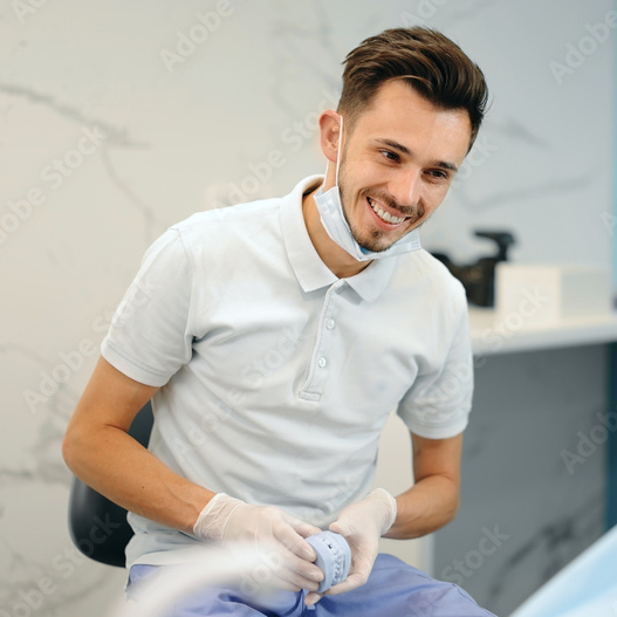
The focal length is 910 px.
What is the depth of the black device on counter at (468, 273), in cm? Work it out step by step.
Opposite edges: (431, 251), (509, 251)
Real size ~ 18.6 cm
Size in the image = 509 - 431 = 78 px
Distance = focal length * real size / size in the image = 910 * 18.6 / 78 = 217.0 cm
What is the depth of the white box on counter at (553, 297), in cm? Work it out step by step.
Opposite edges: (494, 300), (612, 300)
Real size ~ 24.7 cm
Size in the image = 612 - 494 = 118 px
Distance = focal length * real size / size in the image = 910 * 24.7 / 118 = 190.5 cm
